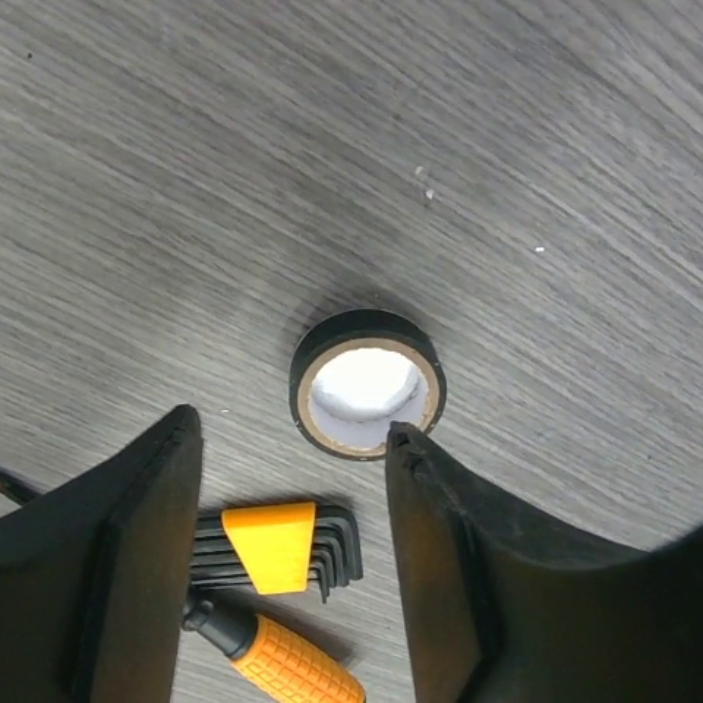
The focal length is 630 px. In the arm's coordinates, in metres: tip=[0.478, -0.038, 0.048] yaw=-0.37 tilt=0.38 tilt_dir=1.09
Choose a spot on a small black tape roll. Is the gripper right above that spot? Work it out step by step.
Small black tape roll: at (341, 428)
Spot straight below the gripper: (289, 388)
Offset right in the image ≈ 0.015 m
Offset up in the image ≈ -0.016 m
Image right, in the arm's axes = (cos(yaw), sin(yaw)) = (cos(-0.37), sin(-0.37)) = (0.932, -0.362)
Image up, in the arm's axes = (-sin(yaw), cos(yaw)) = (0.362, 0.932)
Move = offset right * image right + offset up * image up = 0.015 * (0.932, -0.362) + (-0.016) * (0.362, 0.932) = (0.008, -0.020) m
New position = tip + move = (0.478, -0.038) + (0.008, -0.020) = (0.486, -0.058) m
Length of the move = sqrt(0.008^2 + (-0.020)^2) = 0.022 m
Lined up (within 0.02 m)? 0.022 >= 0.02, so no
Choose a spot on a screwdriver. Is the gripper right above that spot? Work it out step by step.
Screwdriver: at (280, 662)
Spot straight below the gripper: (289, 388)
Offset right in the image ≈ -0.004 m
Offset up in the image ≈ -0.114 m
Image right, in the arm's axes = (cos(yaw), sin(yaw)) = (cos(-0.37), sin(-0.37)) = (0.932, -0.362)
Image up, in the arm's axes = (-sin(yaw), cos(yaw)) = (0.362, 0.932)
Move = offset right * image right + offset up * image up = -0.004 * (0.932, -0.362) + (-0.114) * (0.362, 0.932) = (-0.045, -0.105) m
New position = tip + move = (0.478, -0.038) + (-0.045, -0.105) = (0.433, -0.143) m
Length of the move = sqrt((-0.045)^2 + (-0.105)^2) = 0.114 m
Lined up (within 0.02 m)? 0.114 >= 0.02, so no
